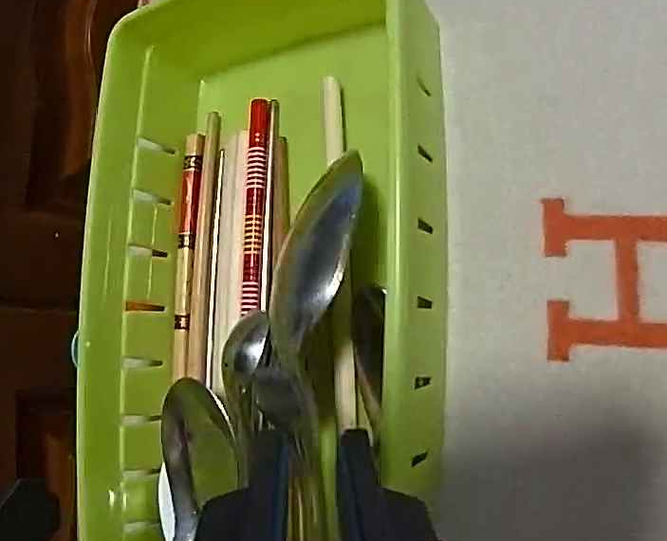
Distance (point (571, 59), point (472, 504)) (cm)	13.4
Distance (point (183, 135), point (267, 16)) (cm)	6.0
lens-to-point (472, 504) distance (cm)	15.5
camera-to-point (108, 10) distance (cm)	36.3
point (571, 59) camera distance (cm)	15.4
sensor-to-point (267, 16) distance (cm)	18.8
distance camera to point (183, 135) (cm)	22.0
estimated 3D distance, point (108, 10) to point (464, 531) (cm)	38.8
